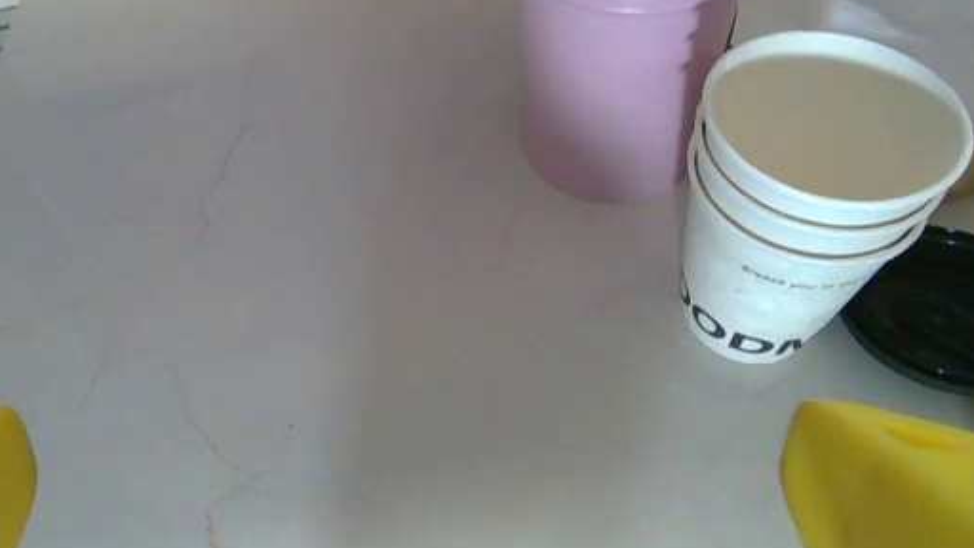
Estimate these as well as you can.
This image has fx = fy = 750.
(1) On which side, left or right, of the fingers is the stacked cups @ (x=820, y=204)?
Solution: From the hand's current position, the stacked cups @ (x=820, y=204) is to the right.
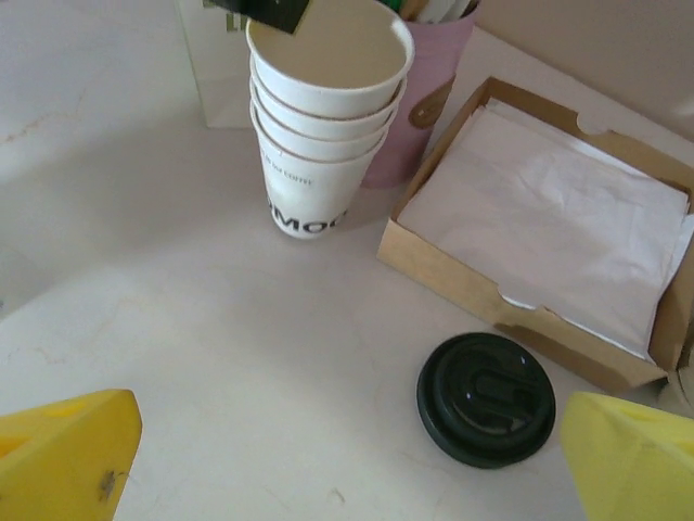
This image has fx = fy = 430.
(2) On which side, left or right, of the fingers is the loose round black lid?
Solution: From the hand's current position, the loose round black lid is to the right.
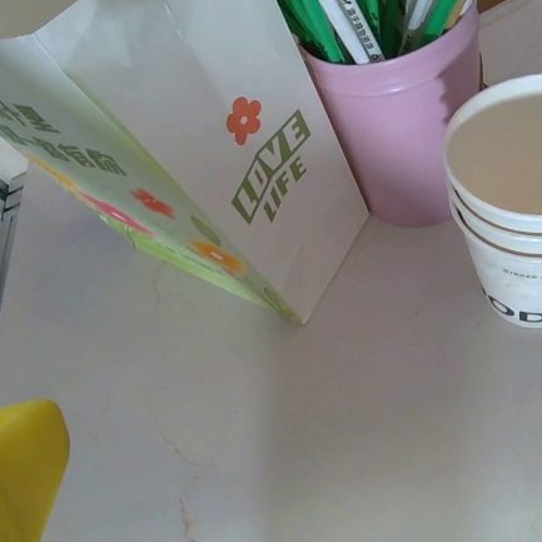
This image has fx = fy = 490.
(3) On which side, left or right, of the fingers is the white paper bag @ (x=154, y=105)?
Solution: From the hand's current position, the white paper bag @ (x=154, y=105) is to the left.
